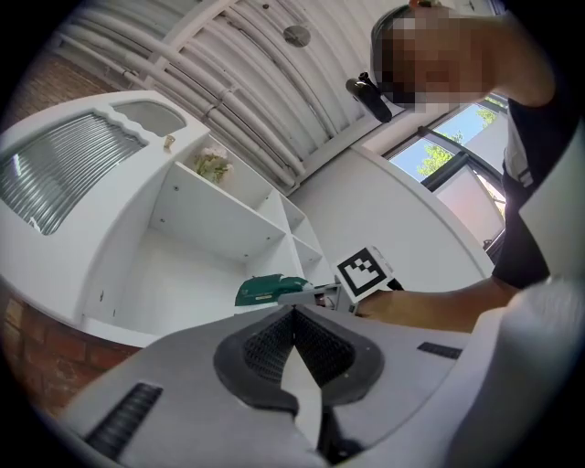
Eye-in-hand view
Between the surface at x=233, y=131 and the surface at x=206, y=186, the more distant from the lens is the surface at x=233, y=131.
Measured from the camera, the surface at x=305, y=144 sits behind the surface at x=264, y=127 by 61.4 centimeters.
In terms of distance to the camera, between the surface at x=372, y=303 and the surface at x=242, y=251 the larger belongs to the surface at x=242, y=251.
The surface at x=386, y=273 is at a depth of 15.9 centimeters.
